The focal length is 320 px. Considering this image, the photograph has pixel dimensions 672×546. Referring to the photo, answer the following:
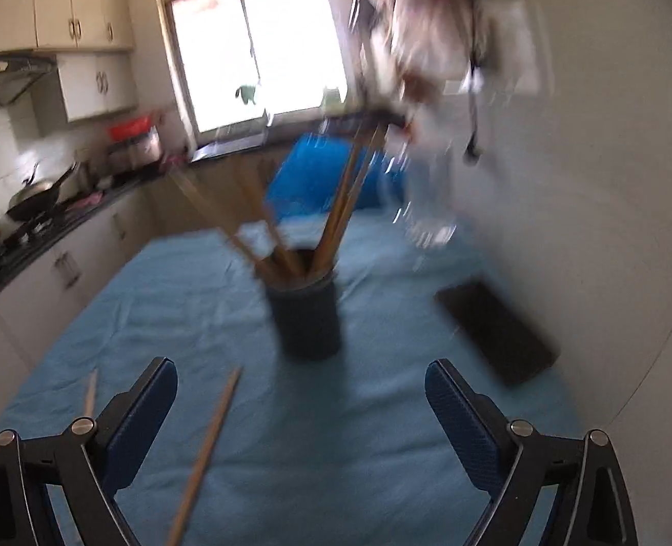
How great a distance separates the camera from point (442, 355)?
0.302 m

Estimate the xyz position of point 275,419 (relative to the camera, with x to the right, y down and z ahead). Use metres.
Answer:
(-0.052, 0.133, 0.260)

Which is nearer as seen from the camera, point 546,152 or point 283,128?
point 546,152

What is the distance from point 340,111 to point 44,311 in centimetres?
195.6

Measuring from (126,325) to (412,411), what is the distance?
1.363 ft

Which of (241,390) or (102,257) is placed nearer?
(241,390)

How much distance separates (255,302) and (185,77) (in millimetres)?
2157

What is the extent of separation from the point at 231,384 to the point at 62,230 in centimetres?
119.0

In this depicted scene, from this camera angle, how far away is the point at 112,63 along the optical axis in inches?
52.62

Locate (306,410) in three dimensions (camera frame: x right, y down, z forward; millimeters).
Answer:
(-25, 126, 267)

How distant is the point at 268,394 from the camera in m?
0.286

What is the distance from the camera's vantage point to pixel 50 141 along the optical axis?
117.4 centimetres

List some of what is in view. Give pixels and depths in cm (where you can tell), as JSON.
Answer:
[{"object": "dark holder", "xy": [307, 314], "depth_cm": 28.6}, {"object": "clear jug", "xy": [425, 203]}, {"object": "black phone", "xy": [496, 331], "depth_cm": 30.3}]

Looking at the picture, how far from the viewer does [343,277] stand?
445 mm

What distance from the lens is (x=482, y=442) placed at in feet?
0.227

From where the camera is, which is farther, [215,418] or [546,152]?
[546,152]

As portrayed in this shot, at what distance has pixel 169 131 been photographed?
183.0 cm

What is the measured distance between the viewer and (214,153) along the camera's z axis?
1525mm
